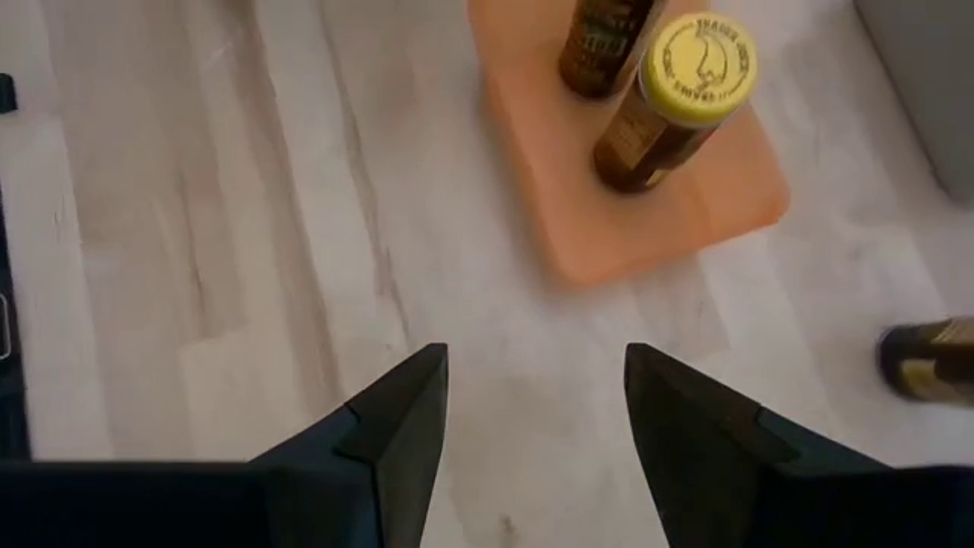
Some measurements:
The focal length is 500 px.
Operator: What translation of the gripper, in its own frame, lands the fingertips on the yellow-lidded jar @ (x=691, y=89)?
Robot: Right 7.6cm, up 5.7cm and forward 13.3cm.
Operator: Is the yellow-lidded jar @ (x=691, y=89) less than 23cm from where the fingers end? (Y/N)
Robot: Y.
